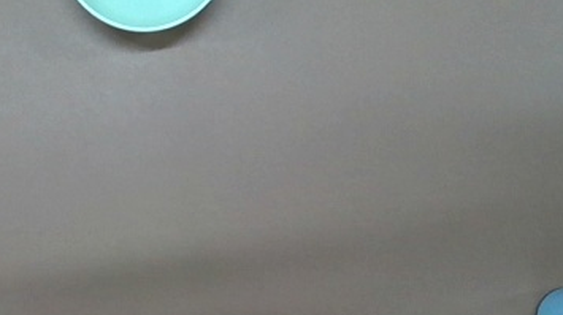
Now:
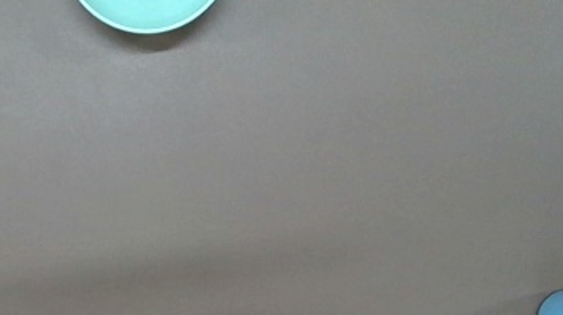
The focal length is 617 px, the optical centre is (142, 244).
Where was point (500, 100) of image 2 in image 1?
[499, 98]
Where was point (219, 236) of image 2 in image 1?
[218, 235]
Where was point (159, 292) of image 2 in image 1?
[157, 290]
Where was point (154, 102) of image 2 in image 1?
[152, 100]
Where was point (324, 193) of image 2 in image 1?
[322, 192]
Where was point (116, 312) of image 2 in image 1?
[115, 311]
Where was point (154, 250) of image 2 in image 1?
[153, 249]
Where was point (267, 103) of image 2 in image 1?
[265, 101]
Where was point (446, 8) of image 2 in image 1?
[444, 6]
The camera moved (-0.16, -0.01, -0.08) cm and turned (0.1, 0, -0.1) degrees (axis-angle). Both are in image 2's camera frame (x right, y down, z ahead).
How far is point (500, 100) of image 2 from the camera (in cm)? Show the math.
In image 1: (499, 98)
Lens distortion: small
Without the rotation = (499, 98) rotated by (-0.1, 0, 0.1) degrees = (499, 100)
Shift in x = 499 − 500 = -1 px, too small to triangulate
Depth ≈ 53.6 cm
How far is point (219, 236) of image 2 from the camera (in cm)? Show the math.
In image 1: (218, 235)
Lens distortion: small
Without the rotation = (218, 235) rotated by (-0.1, 0, 0.1) degrees = (218, 236)
Shift in x = 218 − 219 = -1 px, too small to triangulate
Depth ≈ 55.5 cm
